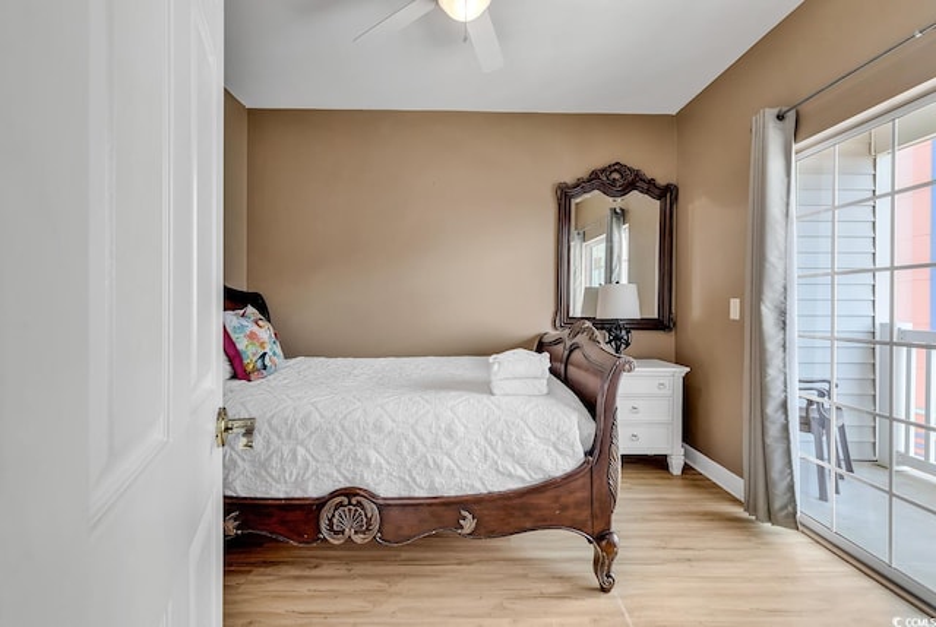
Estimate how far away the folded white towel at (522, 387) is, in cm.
211.7
